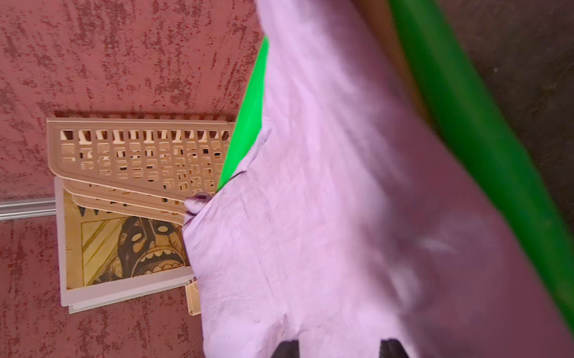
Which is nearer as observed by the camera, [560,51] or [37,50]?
[560,51]

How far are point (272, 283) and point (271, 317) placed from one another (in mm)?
30

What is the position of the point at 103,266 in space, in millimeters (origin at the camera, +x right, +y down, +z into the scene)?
(-355, 164, 657)

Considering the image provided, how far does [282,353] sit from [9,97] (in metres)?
0.554

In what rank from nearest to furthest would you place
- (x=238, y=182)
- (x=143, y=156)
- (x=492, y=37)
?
(x=492, y=37) < (x=238, y=182) < (x=143, y=156)

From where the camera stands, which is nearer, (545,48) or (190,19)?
(545,48)

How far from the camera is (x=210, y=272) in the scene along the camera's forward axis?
35.1cm

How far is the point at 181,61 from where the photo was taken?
0.467 m

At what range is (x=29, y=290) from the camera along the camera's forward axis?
75.1 centimetres

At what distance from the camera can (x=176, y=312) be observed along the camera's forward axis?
2.706 ft

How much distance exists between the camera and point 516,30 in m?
0.144

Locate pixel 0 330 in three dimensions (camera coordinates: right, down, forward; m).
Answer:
(-0.578, 0.293, 0.713)

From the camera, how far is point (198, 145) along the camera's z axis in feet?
1.926

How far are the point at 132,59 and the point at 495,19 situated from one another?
0.439m

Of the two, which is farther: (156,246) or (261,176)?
(156,246)

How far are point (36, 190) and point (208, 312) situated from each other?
644mm

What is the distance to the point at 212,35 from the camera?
1.412ft

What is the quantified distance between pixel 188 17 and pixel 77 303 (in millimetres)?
535

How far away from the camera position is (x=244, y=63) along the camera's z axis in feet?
1.627

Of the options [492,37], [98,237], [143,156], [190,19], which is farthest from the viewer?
[98,237]

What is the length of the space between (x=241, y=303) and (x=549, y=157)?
26.5 cm

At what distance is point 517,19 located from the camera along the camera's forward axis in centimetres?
14.3

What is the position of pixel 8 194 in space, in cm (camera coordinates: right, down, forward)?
(-59.9, 3.4, 76.7)
